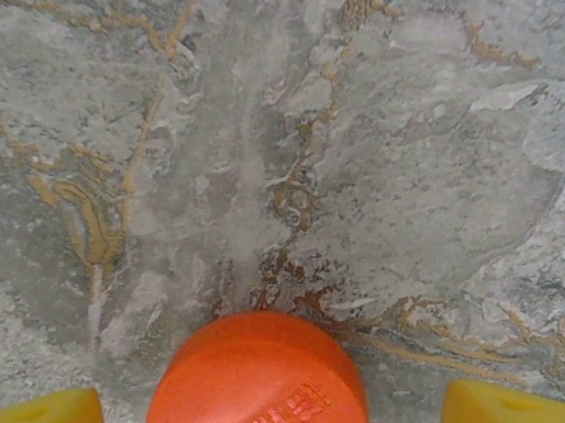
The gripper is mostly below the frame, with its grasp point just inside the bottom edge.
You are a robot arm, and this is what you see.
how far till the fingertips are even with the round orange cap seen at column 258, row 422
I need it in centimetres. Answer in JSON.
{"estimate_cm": 0.8}
